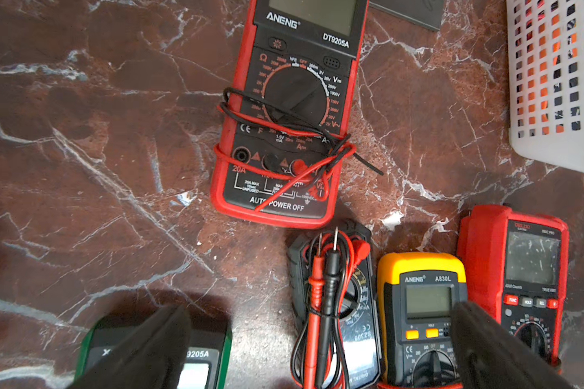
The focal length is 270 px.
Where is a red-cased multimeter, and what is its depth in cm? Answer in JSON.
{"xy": [512, 250], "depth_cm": 22.4}
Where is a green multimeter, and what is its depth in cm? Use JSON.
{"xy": [202, 375], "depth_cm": 17.8}
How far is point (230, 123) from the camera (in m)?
0.18
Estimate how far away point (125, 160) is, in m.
0.19
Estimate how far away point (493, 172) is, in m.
0.28
